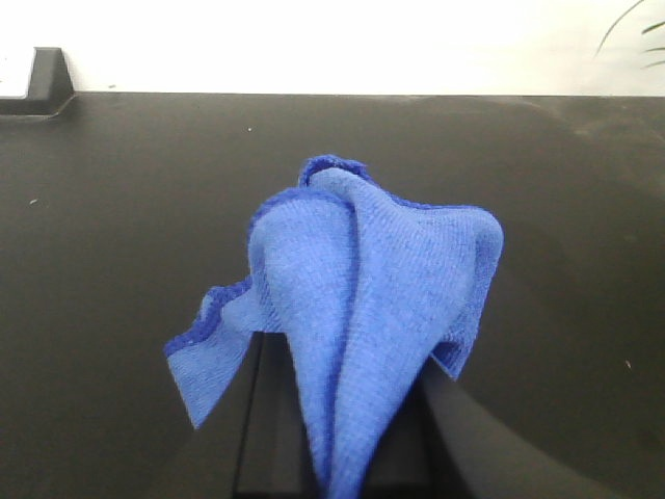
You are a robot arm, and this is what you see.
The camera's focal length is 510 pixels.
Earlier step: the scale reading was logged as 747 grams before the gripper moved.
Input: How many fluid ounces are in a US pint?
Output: 16 fluid ounces
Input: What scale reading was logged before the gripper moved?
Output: The logged scale reading was 747 grams.
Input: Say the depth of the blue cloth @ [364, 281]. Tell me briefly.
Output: Around 10 cm.
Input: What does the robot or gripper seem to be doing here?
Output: It seems to be holding or picking up a piece of fabric over a dark surface.
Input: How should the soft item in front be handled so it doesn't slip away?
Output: Pinch a thick fold firmly
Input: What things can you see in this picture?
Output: There is a blue cloth, dark gripper fingers, a dark flat surface, a pale background, part of a dark and white object at the left, and some thin green leaves at the upper right.
